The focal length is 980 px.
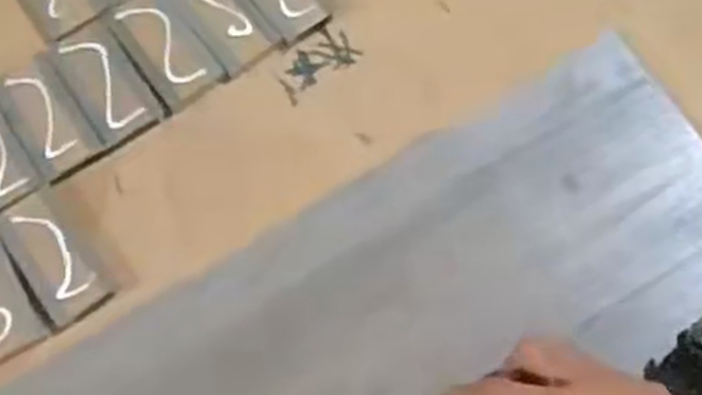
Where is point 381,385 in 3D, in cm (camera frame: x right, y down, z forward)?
(1.8, 11.0, 57.5)

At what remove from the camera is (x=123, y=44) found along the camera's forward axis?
23.88 inches

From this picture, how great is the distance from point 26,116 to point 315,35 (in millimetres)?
184

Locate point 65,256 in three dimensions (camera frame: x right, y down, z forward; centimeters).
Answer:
(-16.5, 3.4, 56.4)

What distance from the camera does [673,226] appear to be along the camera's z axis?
0.571 metres

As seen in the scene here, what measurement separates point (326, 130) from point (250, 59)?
64 mm

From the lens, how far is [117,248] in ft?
1.866

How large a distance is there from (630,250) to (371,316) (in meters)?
0.157

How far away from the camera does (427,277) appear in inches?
23.26

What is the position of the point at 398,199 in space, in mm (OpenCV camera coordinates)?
(29, 1, 600)

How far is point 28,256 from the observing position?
1.853ft

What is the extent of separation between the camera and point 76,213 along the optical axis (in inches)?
22.51

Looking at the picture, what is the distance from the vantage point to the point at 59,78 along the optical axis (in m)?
0.601

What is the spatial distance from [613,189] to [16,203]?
35.4cm

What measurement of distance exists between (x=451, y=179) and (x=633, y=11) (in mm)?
162

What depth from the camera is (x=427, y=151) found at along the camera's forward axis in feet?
1.989

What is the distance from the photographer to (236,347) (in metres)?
0.568

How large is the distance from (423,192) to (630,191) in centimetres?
12.3
